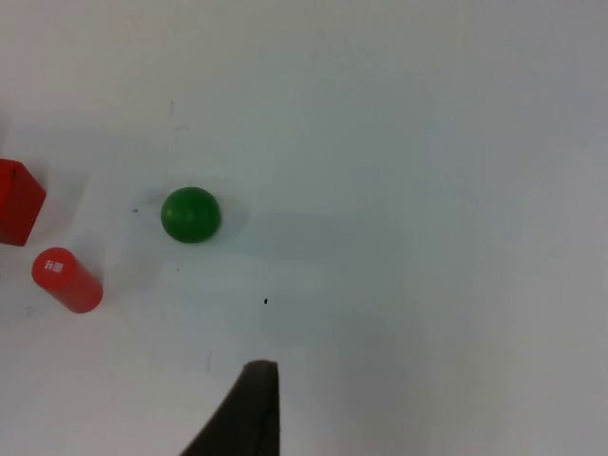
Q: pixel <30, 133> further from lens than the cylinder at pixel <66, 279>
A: Yep
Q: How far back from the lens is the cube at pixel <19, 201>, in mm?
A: Somewhere near 443 mm.
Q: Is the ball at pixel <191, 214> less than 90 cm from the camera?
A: Yep
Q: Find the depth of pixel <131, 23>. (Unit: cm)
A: It's about 56.0 cm away.
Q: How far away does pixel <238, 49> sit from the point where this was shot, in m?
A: About 0.547 m.
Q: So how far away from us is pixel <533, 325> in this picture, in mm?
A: It's roughly 435 mm from the lens.
